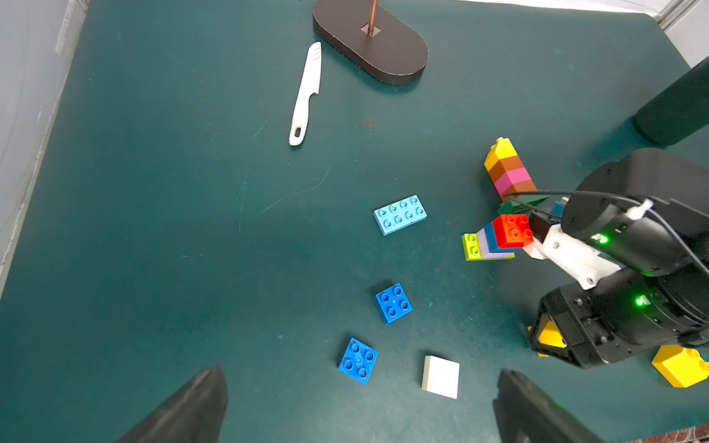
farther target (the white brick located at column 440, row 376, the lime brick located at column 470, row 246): the lime brick
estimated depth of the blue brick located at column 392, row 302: 31.5 cm
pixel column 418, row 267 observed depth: 35.1 cm
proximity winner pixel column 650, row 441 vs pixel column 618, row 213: pixel column 618, row 213
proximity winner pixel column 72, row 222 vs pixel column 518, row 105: pixel column 72, row 222
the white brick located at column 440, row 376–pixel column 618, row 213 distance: 20.7 cm
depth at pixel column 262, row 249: 34.0 cm
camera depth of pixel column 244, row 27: 47.6 cm
